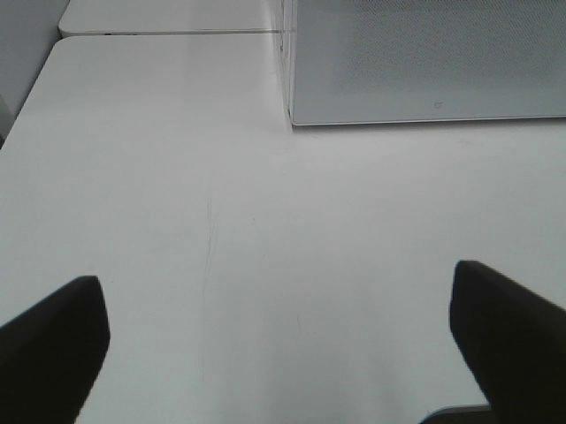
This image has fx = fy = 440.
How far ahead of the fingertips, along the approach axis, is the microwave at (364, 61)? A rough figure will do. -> about 38 cm
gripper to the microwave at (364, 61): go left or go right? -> right
